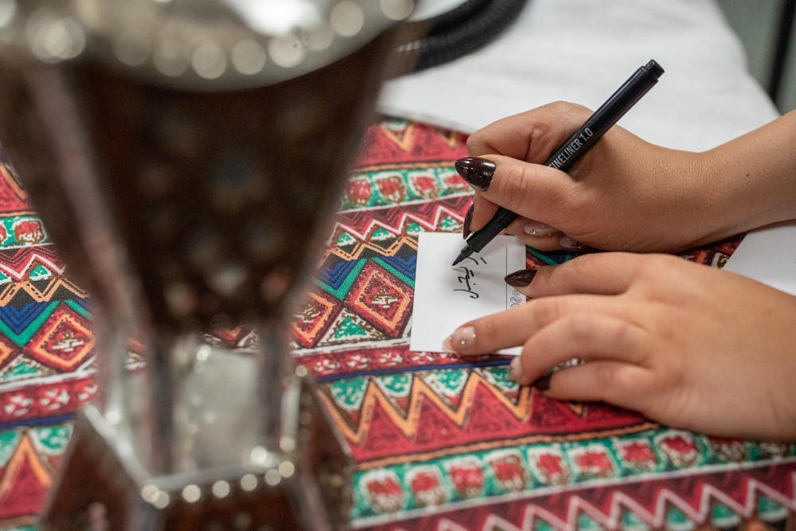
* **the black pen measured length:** 5 inches
